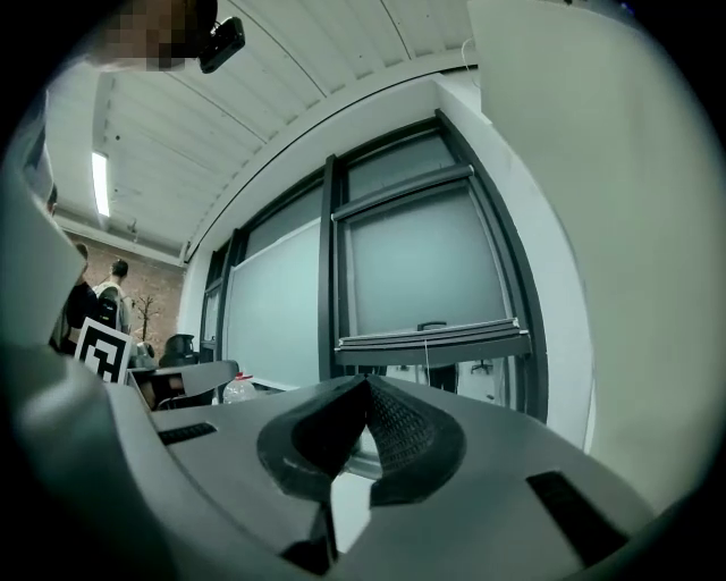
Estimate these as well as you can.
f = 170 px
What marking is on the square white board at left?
A black blocky marker pattern.
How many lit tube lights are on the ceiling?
One.
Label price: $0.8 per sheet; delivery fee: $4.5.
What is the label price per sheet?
The label price is $0.8 per sheet.
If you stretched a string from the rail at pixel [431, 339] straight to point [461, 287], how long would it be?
26.7 centimeters
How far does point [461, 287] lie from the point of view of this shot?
69.9 centimeters
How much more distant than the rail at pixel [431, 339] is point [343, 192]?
53.9 centimeters
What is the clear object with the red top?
It is a plastic bottle with a red cap.
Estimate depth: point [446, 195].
80.7 centimeters
